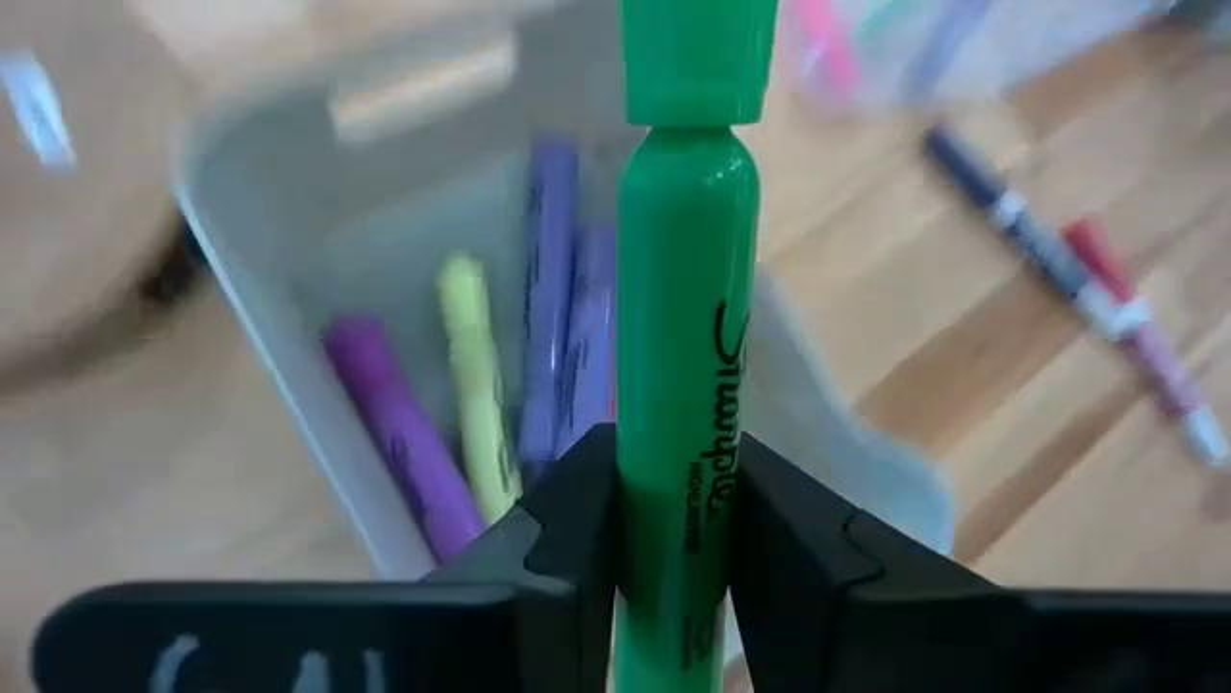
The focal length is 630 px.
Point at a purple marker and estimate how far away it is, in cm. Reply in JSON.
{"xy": [426, 472], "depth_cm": 19.2}
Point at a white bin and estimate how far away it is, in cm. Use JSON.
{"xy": [331, 199], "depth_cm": 19.2}
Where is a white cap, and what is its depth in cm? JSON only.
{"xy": [1199, 422], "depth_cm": 30.3}
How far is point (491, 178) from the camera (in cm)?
23.5
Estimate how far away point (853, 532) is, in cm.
6.9
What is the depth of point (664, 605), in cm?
8.2
